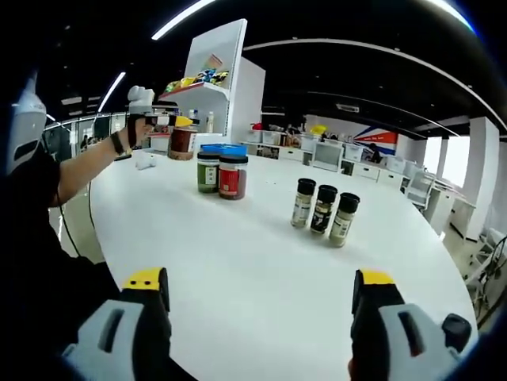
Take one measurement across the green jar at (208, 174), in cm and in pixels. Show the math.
Real span ≈ 12.3 cm
Endpoints: (208, 152), (208, 192)
Span in the image = 192 − 152 = 40 px
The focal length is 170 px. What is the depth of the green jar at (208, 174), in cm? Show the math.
Distance from the camera = focal length × real span ÷ span in the image = 170 × 12.3 ÷ 40 = 52.3 cm
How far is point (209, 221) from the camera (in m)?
0.360
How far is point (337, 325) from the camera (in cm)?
14.3
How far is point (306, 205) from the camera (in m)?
0.352
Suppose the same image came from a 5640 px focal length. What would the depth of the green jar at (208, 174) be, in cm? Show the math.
Distance from the camera = focal length × real span ÷ span in the image = 5640 × 12.3 ÷ 40 = 1734.3 cm
